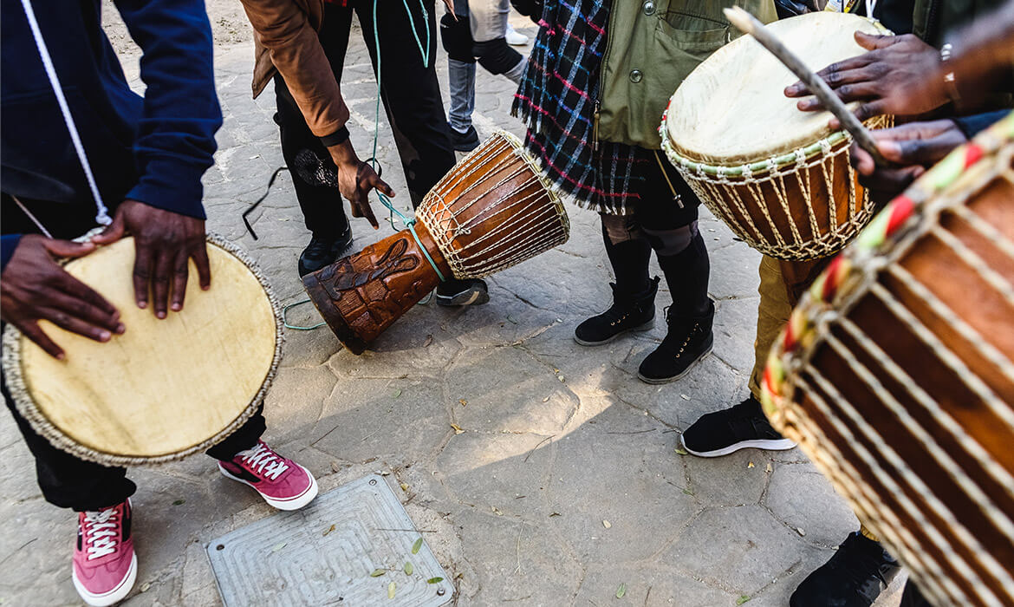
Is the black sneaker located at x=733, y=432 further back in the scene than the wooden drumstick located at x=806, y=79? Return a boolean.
True

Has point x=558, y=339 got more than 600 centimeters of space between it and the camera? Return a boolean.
False

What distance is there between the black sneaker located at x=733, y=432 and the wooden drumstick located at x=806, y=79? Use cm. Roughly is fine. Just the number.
122

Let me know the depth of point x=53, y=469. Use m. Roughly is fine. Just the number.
1.72

